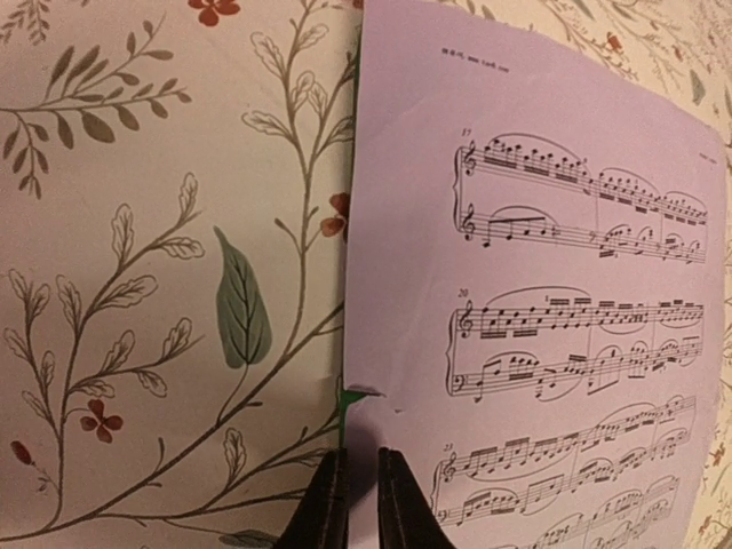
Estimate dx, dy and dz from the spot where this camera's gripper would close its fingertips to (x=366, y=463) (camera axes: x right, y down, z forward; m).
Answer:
(0.001, 0.002, 0.005)

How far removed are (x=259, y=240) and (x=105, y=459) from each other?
0.075 metres

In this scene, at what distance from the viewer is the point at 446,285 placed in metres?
0.106

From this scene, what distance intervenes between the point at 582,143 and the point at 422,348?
9.4cm

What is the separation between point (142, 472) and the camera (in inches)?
3.32

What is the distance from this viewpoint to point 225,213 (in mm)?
93

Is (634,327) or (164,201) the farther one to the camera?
(634,327)

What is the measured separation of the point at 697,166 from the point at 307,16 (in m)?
0.195

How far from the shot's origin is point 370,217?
0.101 metres

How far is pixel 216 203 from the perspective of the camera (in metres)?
0.093

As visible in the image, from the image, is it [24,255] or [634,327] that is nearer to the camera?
[24,255]

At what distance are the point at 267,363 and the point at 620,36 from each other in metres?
0.212

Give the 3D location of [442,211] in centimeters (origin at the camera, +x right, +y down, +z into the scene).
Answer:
(2.2, -1.6, 10.6)

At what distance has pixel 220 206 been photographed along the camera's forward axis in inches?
3.66

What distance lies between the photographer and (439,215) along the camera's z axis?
0.348 feet

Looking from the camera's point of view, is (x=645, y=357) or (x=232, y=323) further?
(x=645, y=357)

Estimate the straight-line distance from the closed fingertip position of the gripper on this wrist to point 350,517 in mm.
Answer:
20

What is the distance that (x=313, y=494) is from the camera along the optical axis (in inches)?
2.75

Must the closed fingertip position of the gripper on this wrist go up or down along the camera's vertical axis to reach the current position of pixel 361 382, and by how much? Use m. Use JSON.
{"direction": "up", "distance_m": 0.022}

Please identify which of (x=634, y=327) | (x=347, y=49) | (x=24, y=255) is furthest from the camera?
(x=634, y=327)

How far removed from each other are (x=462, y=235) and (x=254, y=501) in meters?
0.095

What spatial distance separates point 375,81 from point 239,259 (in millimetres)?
62

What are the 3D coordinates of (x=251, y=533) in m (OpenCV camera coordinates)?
(-0.032, 0.076, 0.091)

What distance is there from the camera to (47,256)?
0.263 ft

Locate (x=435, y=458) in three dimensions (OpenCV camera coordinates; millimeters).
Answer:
(21, 55, 104)

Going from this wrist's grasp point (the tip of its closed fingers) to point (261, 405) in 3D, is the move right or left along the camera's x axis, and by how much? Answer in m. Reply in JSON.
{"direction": "left", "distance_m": 0.026}

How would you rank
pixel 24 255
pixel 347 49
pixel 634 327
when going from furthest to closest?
pixel 634 327 > pixel 347 49 > pixel 24 255
